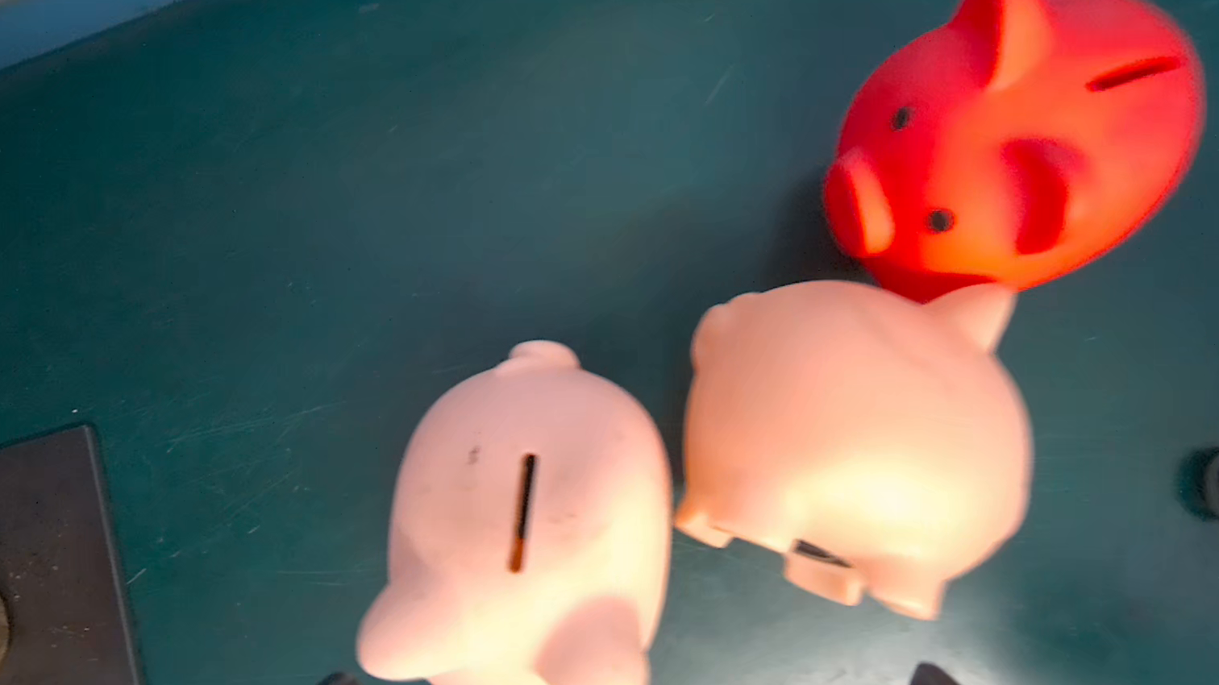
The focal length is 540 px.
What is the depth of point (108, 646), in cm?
24.3
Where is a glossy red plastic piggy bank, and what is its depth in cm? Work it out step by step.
Location: (1021, 132)
Opposite edges: (920, 37), (1108, 248)
Span in the image = √((1108 - 920)² + (248 - 37)²) = 283 px
True span ≈ 9.2 cm
Depth = focal length × true span / span in the image = 540 × 9.2 / 283 = 17.6 cm
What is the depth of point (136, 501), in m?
0.249
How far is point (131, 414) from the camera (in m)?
0.252
